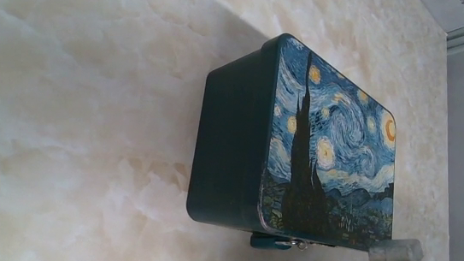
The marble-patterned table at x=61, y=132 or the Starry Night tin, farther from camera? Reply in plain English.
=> It's the Starry Night tin.
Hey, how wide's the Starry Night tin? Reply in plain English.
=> I'd say 12.8cm.
